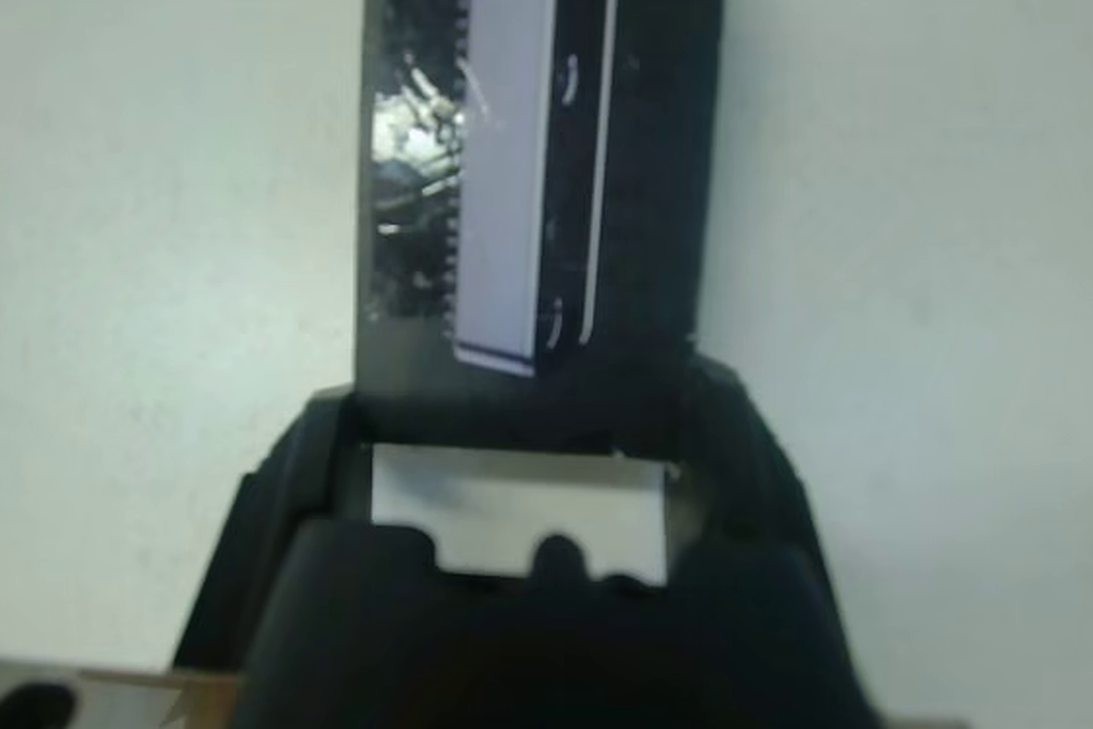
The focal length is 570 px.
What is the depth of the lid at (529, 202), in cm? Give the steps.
Actual span: about 5.8 cm
Edge pixels: (361, 196), (704, 210)
Span in the image = sqrt((704 - 361)^2 + (210 - 196)^2) = 343 px
Distance from the camera = focal length * actual span / span in the image = 570 * 5.8 / 343 = 9.6 cm
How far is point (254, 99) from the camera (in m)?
0.12
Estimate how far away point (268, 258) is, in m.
0.12
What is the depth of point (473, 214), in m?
0.10
